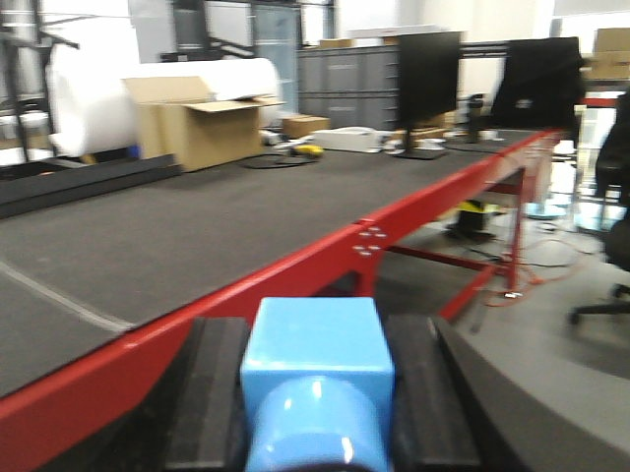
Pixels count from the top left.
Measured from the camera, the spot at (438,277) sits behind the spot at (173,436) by 2.36 m.
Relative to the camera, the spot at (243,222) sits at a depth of 1.18 m.
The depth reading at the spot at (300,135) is 2.32 m.
